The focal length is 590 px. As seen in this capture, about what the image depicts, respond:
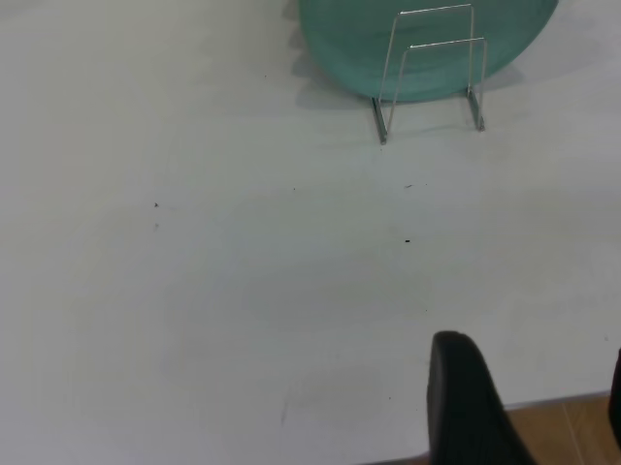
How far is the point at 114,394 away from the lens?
43.2 centimetres

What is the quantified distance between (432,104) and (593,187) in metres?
0.15

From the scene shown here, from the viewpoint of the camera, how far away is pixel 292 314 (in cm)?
44.9

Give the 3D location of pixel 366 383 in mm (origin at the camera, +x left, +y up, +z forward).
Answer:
(-35, -102, 421)

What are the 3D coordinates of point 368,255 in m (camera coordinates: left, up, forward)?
(-0.040, -0.012, 0.466)

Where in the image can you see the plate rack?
(445, 44)

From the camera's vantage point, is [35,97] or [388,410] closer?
[388,410]

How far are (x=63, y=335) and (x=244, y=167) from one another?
0.20 meters

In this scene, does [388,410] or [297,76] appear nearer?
[388,410]

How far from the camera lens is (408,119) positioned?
52.3cm

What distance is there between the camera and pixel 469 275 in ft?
1.49

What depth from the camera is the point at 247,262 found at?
0.47 metres

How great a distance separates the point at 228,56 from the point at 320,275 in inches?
9.76

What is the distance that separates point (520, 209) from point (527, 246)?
0.108 feet

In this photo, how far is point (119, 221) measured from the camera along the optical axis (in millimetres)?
498

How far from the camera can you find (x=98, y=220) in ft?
1.64

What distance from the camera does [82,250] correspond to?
48.8 centimetres
